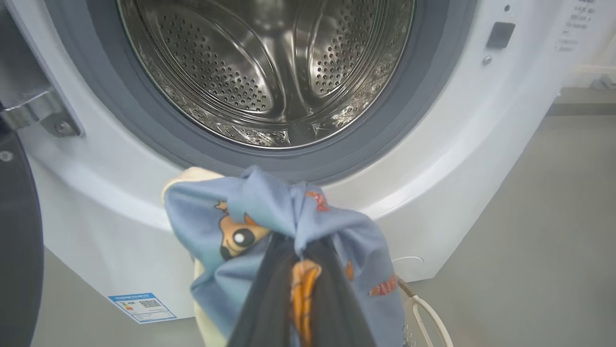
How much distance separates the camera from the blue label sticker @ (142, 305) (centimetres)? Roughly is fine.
37 cm.
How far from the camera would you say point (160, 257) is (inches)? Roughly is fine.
Close to 12 in.
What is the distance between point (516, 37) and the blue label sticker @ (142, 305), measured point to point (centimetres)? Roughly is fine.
~59 cm
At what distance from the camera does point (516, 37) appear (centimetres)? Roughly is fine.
It's about 20 cm away.
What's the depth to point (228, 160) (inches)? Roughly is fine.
It's about 10 in away.
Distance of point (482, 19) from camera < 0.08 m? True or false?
false
